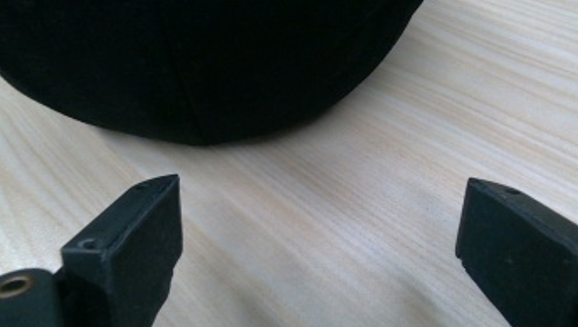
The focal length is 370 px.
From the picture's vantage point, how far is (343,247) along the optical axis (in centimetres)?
12.5

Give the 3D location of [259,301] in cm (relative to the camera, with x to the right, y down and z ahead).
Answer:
(-0.9, 4.4, 11.6)

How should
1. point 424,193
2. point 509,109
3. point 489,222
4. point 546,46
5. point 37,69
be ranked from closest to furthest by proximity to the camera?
point 489,222, point 37,69, point 424,193, point 509,109, point 546,46

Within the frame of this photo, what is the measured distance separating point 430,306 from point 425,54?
12.0 centimetres

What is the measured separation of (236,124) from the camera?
133 mm

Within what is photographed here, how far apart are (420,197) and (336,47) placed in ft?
0.20

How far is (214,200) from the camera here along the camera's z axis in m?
0.14

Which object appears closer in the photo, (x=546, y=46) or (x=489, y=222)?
(x=489, y=222)

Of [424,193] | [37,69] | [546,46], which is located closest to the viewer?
[37,69]

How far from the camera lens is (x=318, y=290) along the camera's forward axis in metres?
0.12

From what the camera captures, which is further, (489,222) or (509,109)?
(509,109)

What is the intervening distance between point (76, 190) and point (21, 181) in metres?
0.03

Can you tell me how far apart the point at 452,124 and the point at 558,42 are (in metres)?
0.08

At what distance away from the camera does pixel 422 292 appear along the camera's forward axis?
115mm

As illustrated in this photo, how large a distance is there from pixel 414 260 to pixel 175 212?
79 millimetres

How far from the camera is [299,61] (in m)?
0.12

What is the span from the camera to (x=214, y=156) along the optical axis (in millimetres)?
149

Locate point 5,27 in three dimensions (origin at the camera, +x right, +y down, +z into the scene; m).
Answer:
(-0.076, -0.037, 0.096)

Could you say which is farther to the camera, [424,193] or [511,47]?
[511,47]

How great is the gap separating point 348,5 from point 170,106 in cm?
6.2

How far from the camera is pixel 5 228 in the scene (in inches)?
5.28

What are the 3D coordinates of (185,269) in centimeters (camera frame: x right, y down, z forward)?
(-3.5, 3.6, 12.3)

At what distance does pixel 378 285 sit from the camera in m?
0.12
